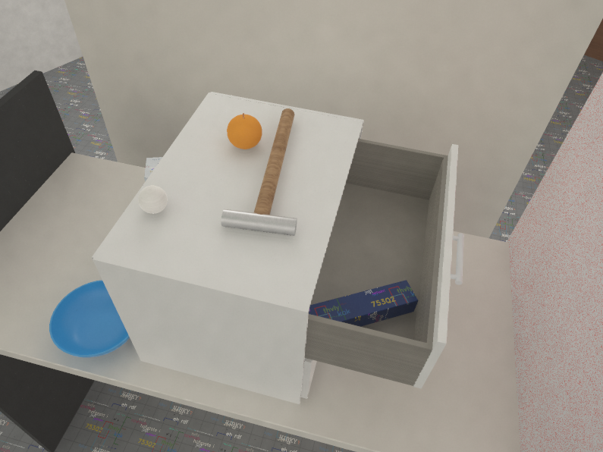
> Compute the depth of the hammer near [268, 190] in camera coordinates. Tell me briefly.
The estimated depth of the hammer near [268, 190] from the camera is 73.8 cm.
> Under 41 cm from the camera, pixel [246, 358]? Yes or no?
No.
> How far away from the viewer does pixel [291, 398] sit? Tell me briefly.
The estimated depth of pixel [291, 398] from the camera is 85.1 cm.
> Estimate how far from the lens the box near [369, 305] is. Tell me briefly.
The distance between the lens and the box near [369, 305] is 77.2 cm.
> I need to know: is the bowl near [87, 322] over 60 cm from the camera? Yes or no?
Yes.
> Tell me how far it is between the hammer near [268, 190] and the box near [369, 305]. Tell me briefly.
distance from the hammer near [268, 190] to the box near [369, 305] is roughly 24.8 cm
